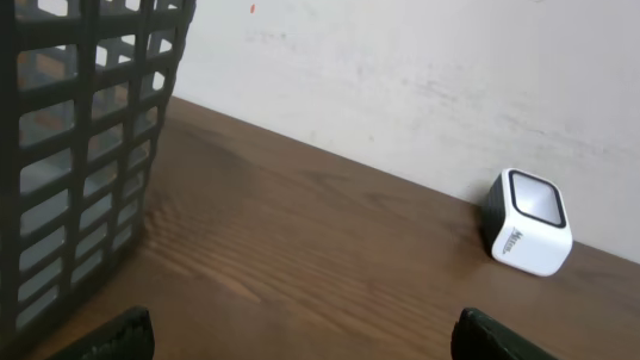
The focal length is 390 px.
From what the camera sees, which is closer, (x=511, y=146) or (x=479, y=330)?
(x=479, y=330)

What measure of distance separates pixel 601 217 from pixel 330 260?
482mm

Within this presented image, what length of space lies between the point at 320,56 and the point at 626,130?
1.448 ft

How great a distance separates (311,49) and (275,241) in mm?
309

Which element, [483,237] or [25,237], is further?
[483,237]

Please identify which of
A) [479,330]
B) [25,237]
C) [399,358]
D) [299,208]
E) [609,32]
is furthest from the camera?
[609,32]

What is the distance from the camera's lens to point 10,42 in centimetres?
11.1

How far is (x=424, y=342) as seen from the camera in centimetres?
33.9

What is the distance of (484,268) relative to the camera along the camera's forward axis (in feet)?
1.554

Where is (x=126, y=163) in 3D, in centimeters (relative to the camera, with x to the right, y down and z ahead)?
(-10.8, -0.9, 21.0)

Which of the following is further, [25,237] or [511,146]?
[511,146]

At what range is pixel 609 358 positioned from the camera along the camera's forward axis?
0.402 meters

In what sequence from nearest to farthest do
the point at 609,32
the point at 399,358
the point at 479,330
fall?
the point at 479,330
the point at 399,358
the point at 609,32

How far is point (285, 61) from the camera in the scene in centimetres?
58.1

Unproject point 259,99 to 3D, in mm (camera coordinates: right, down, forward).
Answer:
(-97, -127, 611)

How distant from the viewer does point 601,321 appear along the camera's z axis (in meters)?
0.456

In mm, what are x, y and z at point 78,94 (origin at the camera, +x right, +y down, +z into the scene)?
(-95, -33, 147)

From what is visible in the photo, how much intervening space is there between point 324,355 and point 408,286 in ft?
0.448

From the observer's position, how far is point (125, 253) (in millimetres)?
291

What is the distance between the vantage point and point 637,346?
43.6 cm

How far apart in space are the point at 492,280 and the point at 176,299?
0.353 metres

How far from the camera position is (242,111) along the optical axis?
624 mm

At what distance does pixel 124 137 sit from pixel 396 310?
28.1 centimetres
